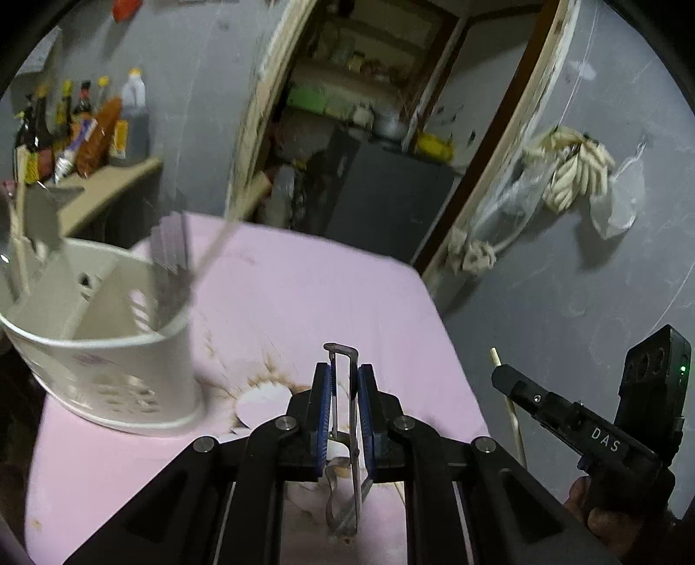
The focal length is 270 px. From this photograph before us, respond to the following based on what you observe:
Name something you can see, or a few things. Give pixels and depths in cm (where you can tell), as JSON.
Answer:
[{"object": "white utensil holder", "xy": [108, 360]}, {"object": "bench", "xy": [303, 283], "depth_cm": 35.2}, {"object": "fork", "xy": [172, 257]}, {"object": "bent metal utensil", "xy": [345, 439]}]

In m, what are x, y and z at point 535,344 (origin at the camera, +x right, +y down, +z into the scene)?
(0.550, 0.120, 0.614)

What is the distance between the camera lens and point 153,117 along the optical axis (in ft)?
1.398

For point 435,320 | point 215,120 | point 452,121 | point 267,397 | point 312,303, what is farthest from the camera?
point 452,121

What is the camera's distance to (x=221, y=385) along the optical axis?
21.6cm

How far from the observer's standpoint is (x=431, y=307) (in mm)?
437

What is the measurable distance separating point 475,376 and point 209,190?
3.323 feet

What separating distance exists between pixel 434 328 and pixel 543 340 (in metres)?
0.467

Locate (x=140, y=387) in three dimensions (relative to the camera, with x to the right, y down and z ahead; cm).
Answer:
(-11.4, 4.7, 11.3)

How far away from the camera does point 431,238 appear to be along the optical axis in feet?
3.168

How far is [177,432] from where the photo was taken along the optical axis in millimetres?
163

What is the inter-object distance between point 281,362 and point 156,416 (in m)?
0.136

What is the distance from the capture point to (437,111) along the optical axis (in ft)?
3.726

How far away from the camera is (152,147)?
48.2 cm

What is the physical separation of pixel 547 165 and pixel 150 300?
33.87 inches

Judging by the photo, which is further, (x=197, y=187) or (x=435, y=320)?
(x=197, y=187)

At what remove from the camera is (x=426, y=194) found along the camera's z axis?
1.113 meters

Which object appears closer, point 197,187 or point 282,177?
point 197,187
